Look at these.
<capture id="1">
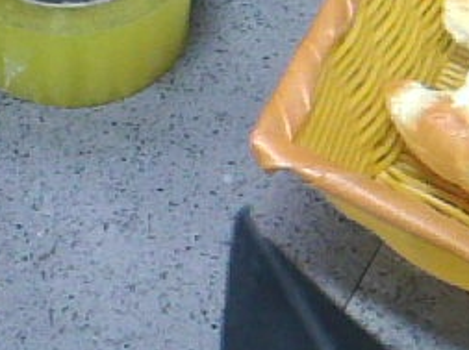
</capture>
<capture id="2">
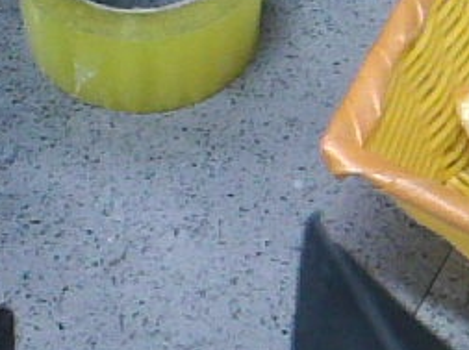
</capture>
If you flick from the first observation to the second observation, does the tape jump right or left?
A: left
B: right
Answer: B: right
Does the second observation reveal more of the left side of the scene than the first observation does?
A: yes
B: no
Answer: A: yes
